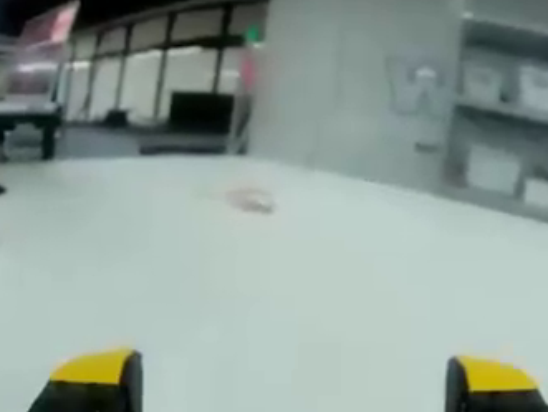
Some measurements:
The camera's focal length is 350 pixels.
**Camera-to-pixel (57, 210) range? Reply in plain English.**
It's about 0.38 m away.

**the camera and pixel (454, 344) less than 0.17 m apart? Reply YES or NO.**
NO.

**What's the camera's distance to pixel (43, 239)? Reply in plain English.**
Roughly 0.30 m.

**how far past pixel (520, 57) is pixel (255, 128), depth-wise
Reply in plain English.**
The gap is 1.01 m.

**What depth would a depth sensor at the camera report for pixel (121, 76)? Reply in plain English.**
Approximately 4.51 m.

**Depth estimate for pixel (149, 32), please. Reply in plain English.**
Maybe 4.24 m.

